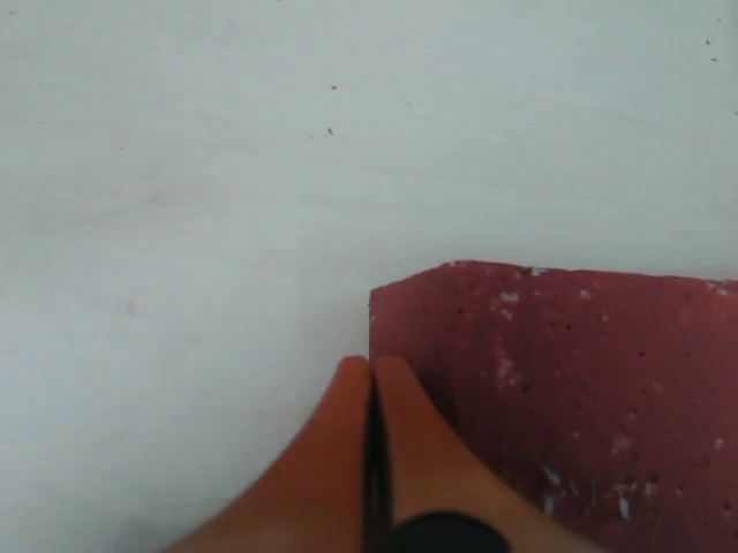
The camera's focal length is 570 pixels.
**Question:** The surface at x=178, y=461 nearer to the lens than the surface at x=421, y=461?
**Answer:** Nope.

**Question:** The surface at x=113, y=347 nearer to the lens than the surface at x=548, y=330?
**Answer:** Nope.

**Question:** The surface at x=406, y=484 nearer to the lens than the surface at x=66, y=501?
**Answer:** Yep.

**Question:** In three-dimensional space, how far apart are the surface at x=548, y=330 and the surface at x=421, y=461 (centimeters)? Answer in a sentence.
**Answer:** The distance separating the surface at x=548, y=330 and the surface at x=421, y=461 is roughly 4 centimeters.

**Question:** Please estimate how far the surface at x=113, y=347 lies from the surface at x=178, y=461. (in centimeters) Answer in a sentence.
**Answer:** The surface at x=178, y=461 lies at a distance from the surface at x=113, y=347 of about 3 centimeters.

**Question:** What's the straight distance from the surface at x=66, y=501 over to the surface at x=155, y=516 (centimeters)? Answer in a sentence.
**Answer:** The estimated distance from the surface at x=155, y=516 to the surface at x=66, y=501 is 2 centimeters.

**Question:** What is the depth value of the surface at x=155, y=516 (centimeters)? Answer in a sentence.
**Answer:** The distance from the camera to the surface at x=155, y=516 is 13 centimeters.

